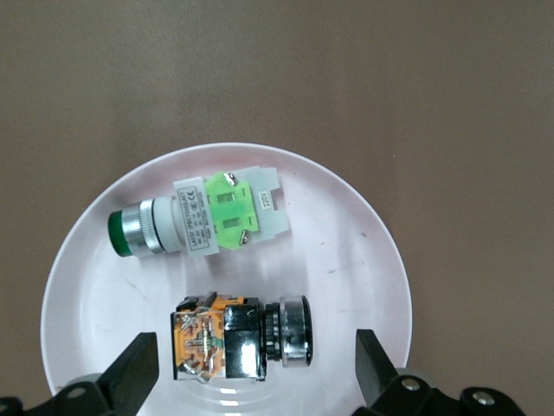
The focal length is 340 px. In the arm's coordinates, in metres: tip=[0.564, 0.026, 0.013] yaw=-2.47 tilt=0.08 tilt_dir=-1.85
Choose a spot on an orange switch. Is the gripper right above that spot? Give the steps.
Orange switch: at (233, 338)
Spot straight below the gripper: (258, 338)
Error right in the picture ~ -0.012 m
Error up in the picture ~ 0.002 m
Picture right, in the arm's axes = (cos(yaw), sin(yaw)) = (cos(-2.47), sin(-2.47)) = (-0.783, -0.622)
Picture up, in the arm's axes = (-sin(yaw), cos(yaw)) = (0.622, -0.783)
Move = error right * picture right + error up * picture up = -0.012 * (-0.783, -0.622) + 0.002 * (0.622, -0.783) = (0.011, 0.006) m
Target = tip + move = (0.564, 0.026) + (0.011, 0.006) = (0.575, 0.032) m
Length of the move = sqrt(0.011**2 + 0.006**2) = 0.013 m
Lined up (within 0.02 m)? 0.013 < 0.02, so yes
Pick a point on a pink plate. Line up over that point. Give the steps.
Pink plate: at (371, 250)
Spot straight below the gripper: (258, 338)
Error right in the picture ~ 0.063 m
Error up in the picture ~ 0.038 m
Picture right, in the arm's axes = (cos(yaw), sin(yaw)) = (cos(-2.47), sin(-2.47)) = (-0.783, -0.622)
Picture up, in the arm's axes = (-sin(yaw), cos(yaw)) = (0.622, -0.783)
Move = error right * picture right + error up * picture up = 0.063 * (-0.783, -0.622) + 0.038 * (0.622, -0.783) = (-0.026, -0.069) m
Target = tip + move = (0.564, 0.026) + (-0.026, -0.069) = (0.538, -0.043) m
Length of the move = sqrt((-0.026)**2 + (-0.069)**2) = 0.074 m
Lined up to begin with (within 0.02 m)? 0.074 >= 0.02, so no
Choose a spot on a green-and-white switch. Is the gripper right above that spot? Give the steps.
Green-and-white switch: at (203, 221)
Spot straight below the gripper: (258, 338)
Error right in the picture ~ -0.024 m
Error up in the picture ~ 0.058 m
Picture right, in the arm's axes = (cos(yaw), sin(yaw)) = (cos(-2.47), sin(-2.47)) = (-0.783, -0.622)
Picture up, in the arm's axes = (-sin(yaw), cos(yaw)) = (0.622, -0.783)
Move = error right * picture right + error up * picture up = -0.024 * (-0.783, -0.622) + 0.058 * (0.622, -0.783) = (0.055, -0.030) m
Target = tip + move = (0.564, 0.026) + (0.055, -0.030) = (0.619, -0.004) m
Length of the move = sqrt(0.055**2 + (-0.030)**2) = 0.063 m
Lined up (within 0.02 m)? 0.063 >= 0.02, so no
